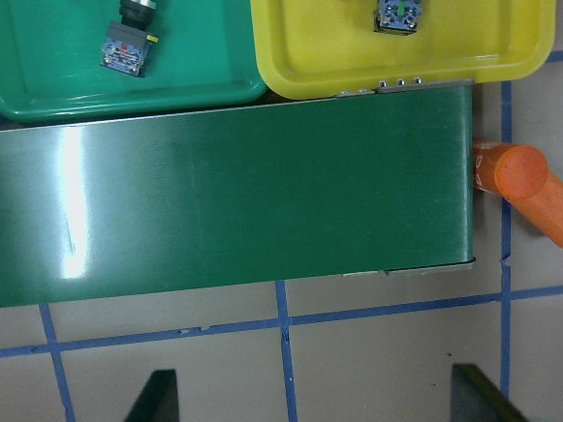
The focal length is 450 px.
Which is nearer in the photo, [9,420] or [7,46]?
[7,46]

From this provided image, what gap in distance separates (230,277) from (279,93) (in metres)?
0.167

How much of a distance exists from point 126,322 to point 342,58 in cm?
34.4

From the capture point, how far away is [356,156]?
1.216 ft

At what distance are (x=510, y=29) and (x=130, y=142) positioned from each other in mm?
356

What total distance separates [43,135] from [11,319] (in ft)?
0.735

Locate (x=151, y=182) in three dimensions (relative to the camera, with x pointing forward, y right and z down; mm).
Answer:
(369, -106, -23)

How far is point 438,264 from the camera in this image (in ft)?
1.287

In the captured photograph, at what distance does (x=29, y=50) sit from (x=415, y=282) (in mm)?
436

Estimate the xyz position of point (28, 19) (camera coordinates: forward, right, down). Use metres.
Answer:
(0.404, -0.228, -0.173)

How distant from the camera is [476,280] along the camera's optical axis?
0.476 m

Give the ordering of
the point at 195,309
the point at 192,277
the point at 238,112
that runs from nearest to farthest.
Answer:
the point at 238,112, the point at 192,277, the point at 195,309

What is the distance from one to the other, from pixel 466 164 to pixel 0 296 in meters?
0.411

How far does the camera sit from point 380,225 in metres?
0.382

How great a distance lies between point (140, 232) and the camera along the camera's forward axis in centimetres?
37.7

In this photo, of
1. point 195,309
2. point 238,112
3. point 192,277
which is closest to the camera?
point 238,112

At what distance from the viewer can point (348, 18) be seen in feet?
1.359

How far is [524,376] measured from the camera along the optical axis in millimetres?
501

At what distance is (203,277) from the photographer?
1.265 ft

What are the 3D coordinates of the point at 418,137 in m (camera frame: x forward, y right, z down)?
(0.369, 0.111, -0.060)

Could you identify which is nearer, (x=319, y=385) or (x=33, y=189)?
(x=33, y=189)

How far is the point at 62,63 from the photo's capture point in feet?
1.354
